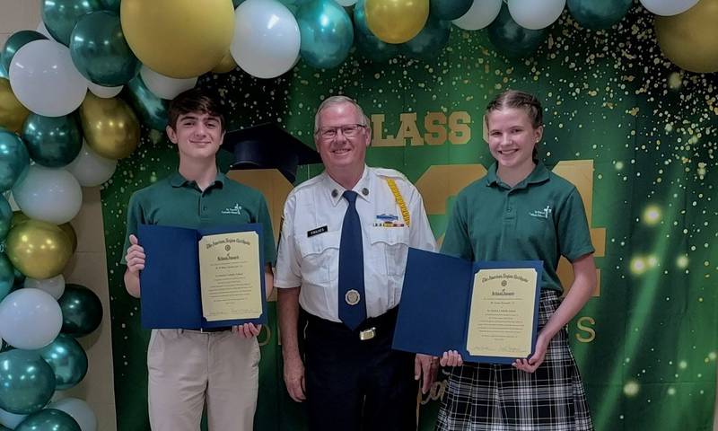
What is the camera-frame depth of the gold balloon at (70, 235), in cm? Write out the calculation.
Edge pixels: (58, 225), (74, 252)
Actual size parallel to the image plane ~ 13.7 cm
Size in pixels = sqrt((74 - 58)**2 + (252 - 225)**2) = 31 px
Focal length ~ 560 px
Depth = focal length * actual size / size in pixels = 560 * 13.7 / 31 = 247.5 cm
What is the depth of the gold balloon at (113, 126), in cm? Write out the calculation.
Edge pixels: (115, 97), (115, 160)
Actual size parallel to the image plane ~ 24.7 cm
Size in pixels = 160 - 97 = 63 px
Depth = focal length * actual size / size in pixels = 560 * 24.7 / 63 = 219.6 cm
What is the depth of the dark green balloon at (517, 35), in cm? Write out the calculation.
Edge pixels: (493, 21), (537, 49)
Actual size parallel to the image plane ~ 20.6 cm
Size in pixels = sqrt((537 - 493)**2 + (49 - 21)**2) = 52 px
Depth = focal length * actual size / size in pixels = 560 * 20.6 / 52 = 221.8 cm
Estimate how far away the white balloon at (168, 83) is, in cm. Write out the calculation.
Edge pixels: (139, 72), (195, 85)
Actual size parallel to the image plane ~ 21.9 cm
Size in pixels = sqrt((195 - 139)**2 + (85 - 72)**2) = 57 px
Depth = focal length * actual size / size in pixels = 560 * 21.9 / 57 = 215.2 cm
